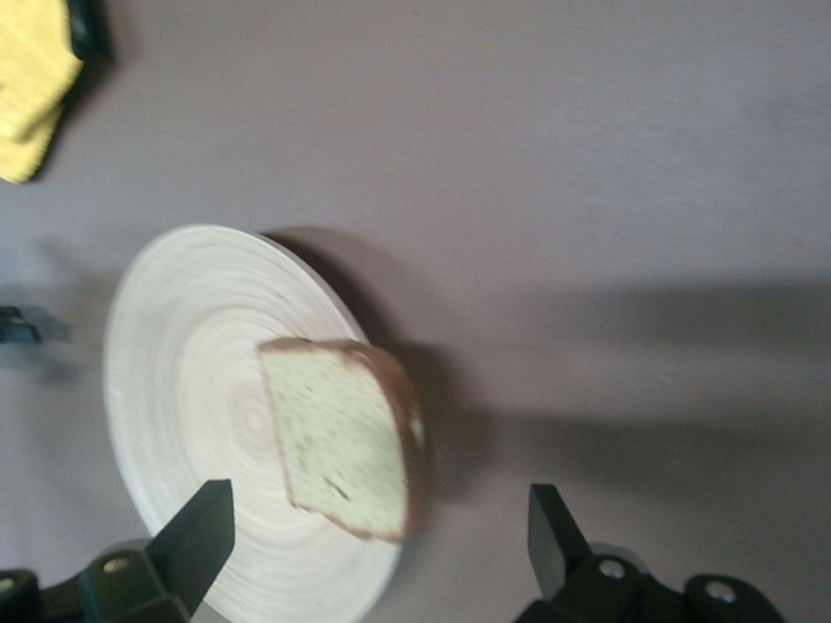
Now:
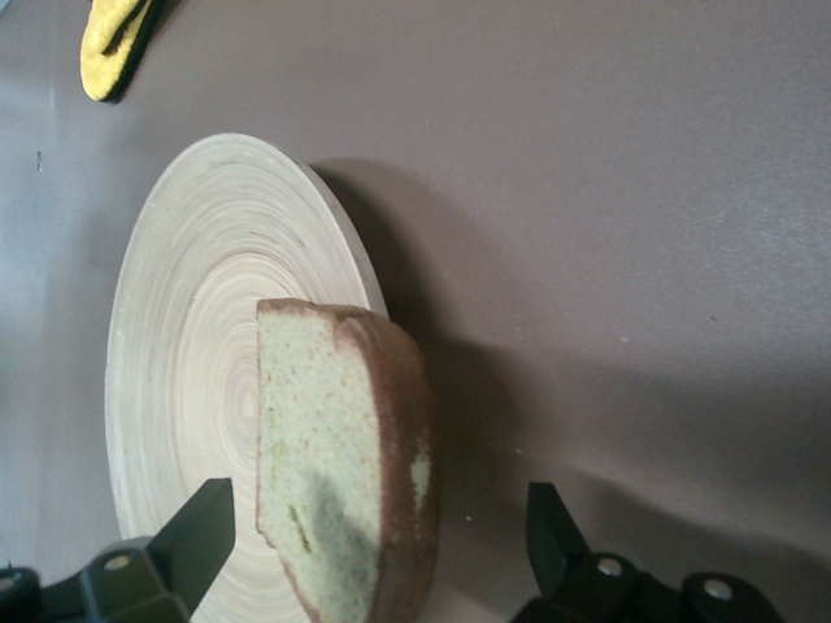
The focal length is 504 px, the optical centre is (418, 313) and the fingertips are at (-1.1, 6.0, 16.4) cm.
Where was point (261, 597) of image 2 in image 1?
[301, 555]
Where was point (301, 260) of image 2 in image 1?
[285, 309]
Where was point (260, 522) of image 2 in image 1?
[295, 499]
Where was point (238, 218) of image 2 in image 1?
[219, 284]
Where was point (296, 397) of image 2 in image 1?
[317, 406]
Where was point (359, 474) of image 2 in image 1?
[382, 440]
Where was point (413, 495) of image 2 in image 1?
[414, 444]
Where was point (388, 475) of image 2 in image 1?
[398, 436]
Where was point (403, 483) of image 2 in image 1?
[408, 438]
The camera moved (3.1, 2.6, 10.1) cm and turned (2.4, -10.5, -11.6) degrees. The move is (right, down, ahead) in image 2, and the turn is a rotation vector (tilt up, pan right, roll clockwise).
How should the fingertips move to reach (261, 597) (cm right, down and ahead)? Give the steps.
Same point in image 1: (301, 555)
Lens distortion: small
Corrected for the turn = (301, 555) rotated by (-2.4, 10.5, 11.6) degrees = (346, 554)
Disparity in x = 346 - 261 = 85 px
Pixels from centre = 346 - 418 = -72 px
Depth = (focal length * move right - pixels from centre * move ahead) / disparity = (504 * 3.1 - (-72) * 10.1) / 85 = (1562.4 - (-727.2)) / 85 = 2289.6 / 85 = 26.9 cm
Right of the camera ~ -8.5 cm
Down from the camera ~ 15.4 cm
Offset = (right, down, depth) - fingertips = (-8.5, 15.4, 26.9) - (-1.1, 6.0, 16.4) = (-7.4, 9.4, 10.5) cm
Between the fingers? no
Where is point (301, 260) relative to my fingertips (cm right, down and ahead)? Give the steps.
Same point in image 1: (285, 309)
Lens distortion: small
Corrected for the turn = (285, 309) rotated by (-2.4, 10.5, 11.6) degrees = (381, 313)
Disparity in x = 381 - 301 = 80 px
Pixels from centre = 381 - 418 = -37 px
Depth = (focal length * move right - pixels from centre * move ahead) / disparity = (504 * 3.1 - (-37) * 10.1) / 80 = (1562.4 - (-373.7)) / 80 = 1936.1 / 80 = 24.2 cm
Right of the camera = (x - centre x) * depth / focal length = (301 - 418) * 24.2 / 504 = -5.6 cm
Down from the camera = (y - centre y) * depth / focal length = (260 - 313) * 24.2 / 504 = -2.5 cm
Offset = (right, down, depth) - fingertips = (-5.6, -2.5, 24.2) - (-1.1, 6.0, 16.4) = (-4.5, -8.5, 7.8) cm
Between the fingers? no
